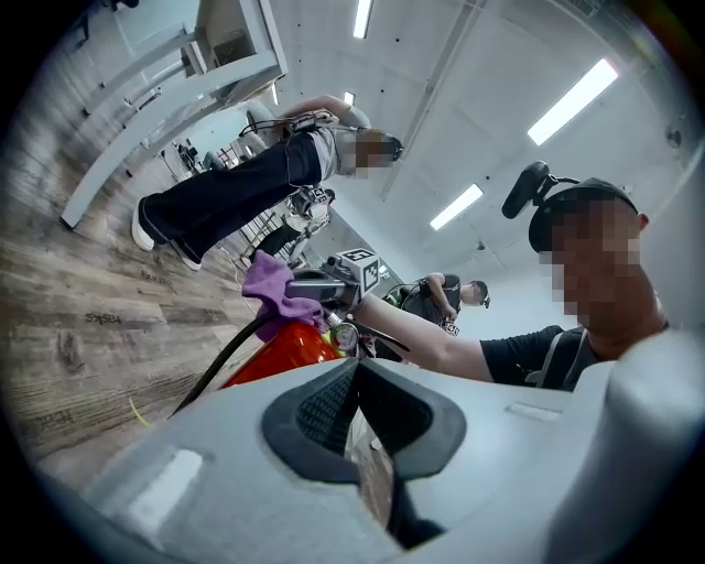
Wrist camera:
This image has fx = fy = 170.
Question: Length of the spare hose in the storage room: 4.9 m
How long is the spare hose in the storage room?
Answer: The spare hose in the storage room is 4.9 m long.

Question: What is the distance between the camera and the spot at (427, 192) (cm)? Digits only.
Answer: 296.4

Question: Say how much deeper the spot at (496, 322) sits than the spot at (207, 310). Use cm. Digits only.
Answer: 114.5

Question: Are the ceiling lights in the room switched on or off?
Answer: The ceiling lights are switched on.

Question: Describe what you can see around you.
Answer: You are in a bright indoor room with a wood-look floor and a pale ceiling, and several people wearing headgear are standing around. Close by, a person in a dark top and cap is reaching an arm toward a red fire extinguisher, where a purple cloth is held by a gripper-like device. A white table or bench leg structure is at the upper left.

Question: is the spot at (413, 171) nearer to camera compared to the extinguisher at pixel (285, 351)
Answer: nope

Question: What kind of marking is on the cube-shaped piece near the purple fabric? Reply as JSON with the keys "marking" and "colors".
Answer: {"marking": "blocky square marker pattern", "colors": ["black", "white"]}

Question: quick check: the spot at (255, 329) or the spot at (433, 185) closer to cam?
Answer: spot at (255, 329)

